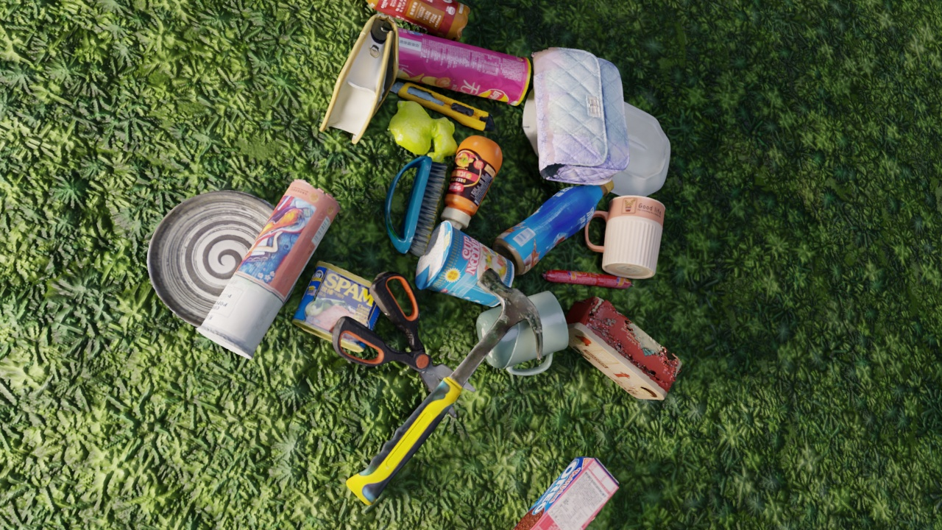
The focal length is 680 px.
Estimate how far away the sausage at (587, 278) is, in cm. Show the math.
Edges: (542, 274), (631, 283)
Physical size ~ 13.5 cm
Size in the image = sqrt((631 - 542)**2 + (283 - 274)**2) = 89 px
Distance = focal length * physical size / size in the image = 680 * 13.5 / 89 = 103.1 cm
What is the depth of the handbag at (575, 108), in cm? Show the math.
Edges: (577, 49), (584, 184)
Physical size ~ 19.7 cm
Size in the image = sqrt((584 - 577)**2 + (184 - 49)**2) = 135 px
Distance = focal length * physical size / size in the image = 680 * 19.7 / 135 = 99.2 cm
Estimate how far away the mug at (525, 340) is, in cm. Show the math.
Edges: (485, 358), (568, 331)
Physical size ~ 11.9 cm
Size in the image = sqrt((568 - 485)**2 + (358 - 331)**2) = 87 px
Distance = focal length * physical size / size in the image = 680 * 11.9 / 87 = 93.0 cm
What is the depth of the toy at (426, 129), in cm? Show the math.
Edges: (392, 117), (456, 150)
Physical size ~ 10.3 cm
Size in the image = sqrt((456 - 392)**2 + (150 - 117)**2) = 72 px
Distance = focal length * physical size / size in the image = 680 * 10.3 / 72 = 97.3 cm
